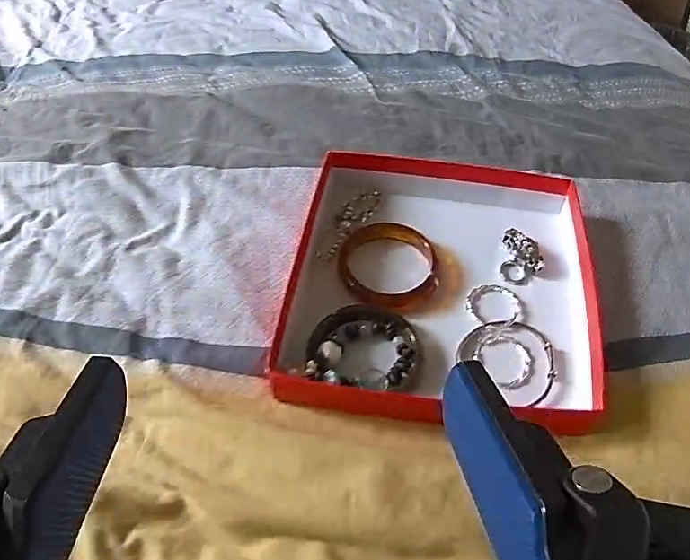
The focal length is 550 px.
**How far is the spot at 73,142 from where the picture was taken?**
I'd say 50.8 cm.

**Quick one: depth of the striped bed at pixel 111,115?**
Depth: 54.6 cm.

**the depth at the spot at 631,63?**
It's roughly 65.8 cm from the lens.

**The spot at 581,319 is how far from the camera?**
36.9 cm, roughly.

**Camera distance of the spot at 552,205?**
Somewhere near 43.8 cm.

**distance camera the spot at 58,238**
The spot at 58,238 sits about 42.5 cm away.

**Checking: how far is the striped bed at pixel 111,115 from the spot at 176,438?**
38.9 cm

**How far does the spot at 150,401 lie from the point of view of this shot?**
33.4 cm.

